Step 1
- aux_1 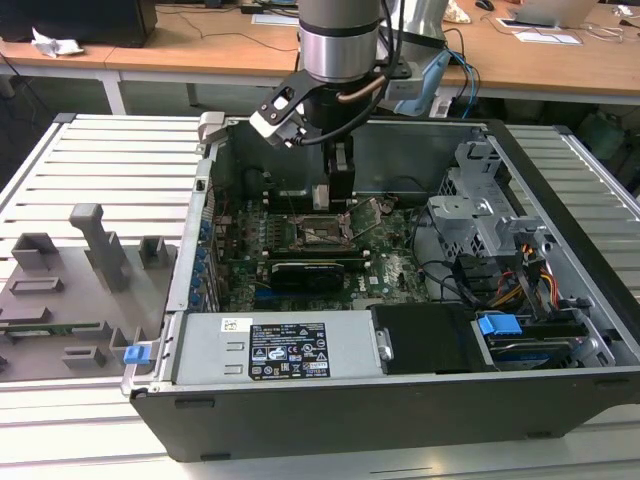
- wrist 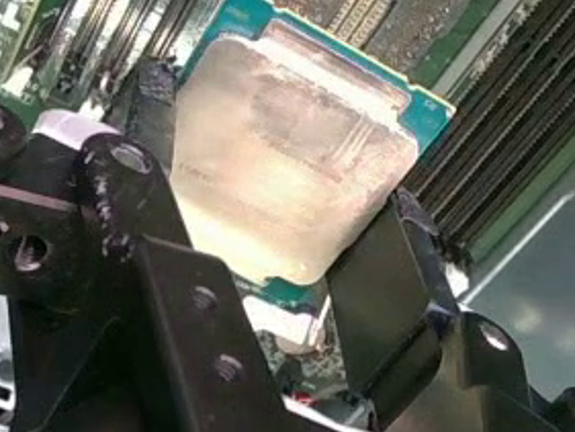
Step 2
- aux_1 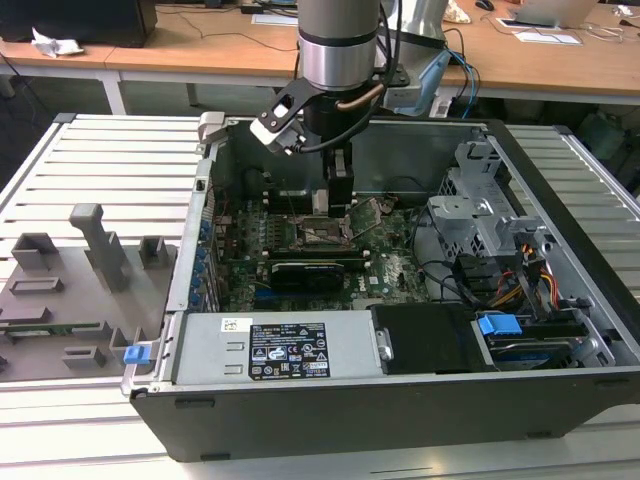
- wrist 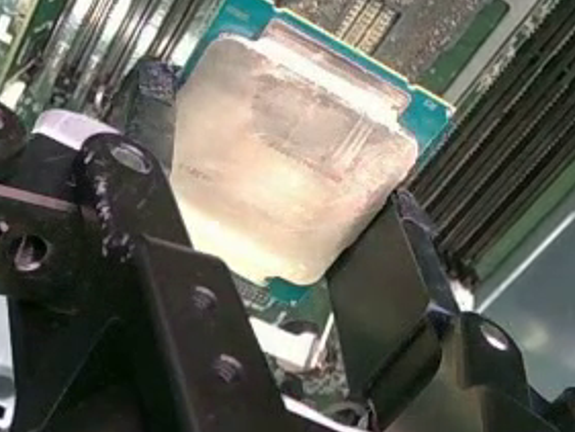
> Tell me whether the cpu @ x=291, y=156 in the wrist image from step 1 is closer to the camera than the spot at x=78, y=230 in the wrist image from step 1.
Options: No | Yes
No
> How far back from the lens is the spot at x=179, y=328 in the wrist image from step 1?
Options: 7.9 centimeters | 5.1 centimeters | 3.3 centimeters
7.9 centimeters
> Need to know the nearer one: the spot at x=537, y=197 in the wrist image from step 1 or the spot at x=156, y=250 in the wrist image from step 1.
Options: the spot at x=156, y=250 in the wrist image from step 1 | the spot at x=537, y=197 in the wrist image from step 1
the spot at x=156, y=250 in the wrist image from step 1
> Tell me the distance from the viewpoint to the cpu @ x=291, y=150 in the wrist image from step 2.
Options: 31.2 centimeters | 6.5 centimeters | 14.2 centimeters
14.2 centimeters
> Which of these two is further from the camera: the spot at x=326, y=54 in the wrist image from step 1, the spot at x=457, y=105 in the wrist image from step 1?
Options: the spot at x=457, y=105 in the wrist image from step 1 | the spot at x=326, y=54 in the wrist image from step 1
the spot at x=457, y=105 in the wrist image from step 1
